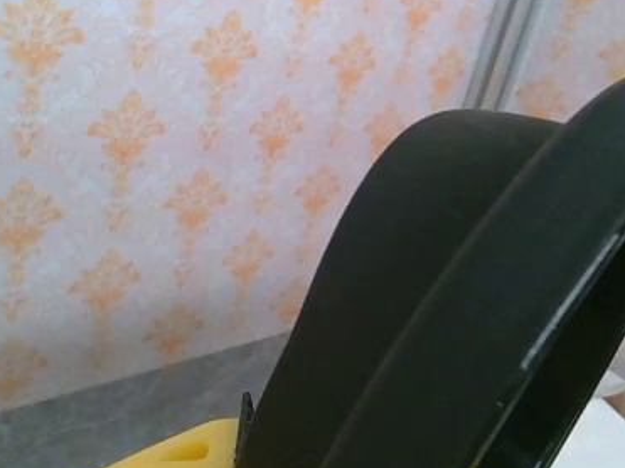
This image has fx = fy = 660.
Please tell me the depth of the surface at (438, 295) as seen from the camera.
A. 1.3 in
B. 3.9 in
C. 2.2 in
C
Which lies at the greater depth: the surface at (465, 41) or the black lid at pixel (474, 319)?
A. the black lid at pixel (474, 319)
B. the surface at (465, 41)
B
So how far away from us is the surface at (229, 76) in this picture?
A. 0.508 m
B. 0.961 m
A
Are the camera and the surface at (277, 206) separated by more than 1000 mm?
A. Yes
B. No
B
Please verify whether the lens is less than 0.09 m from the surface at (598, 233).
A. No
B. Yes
B
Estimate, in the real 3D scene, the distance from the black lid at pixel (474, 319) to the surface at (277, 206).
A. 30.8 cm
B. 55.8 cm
B
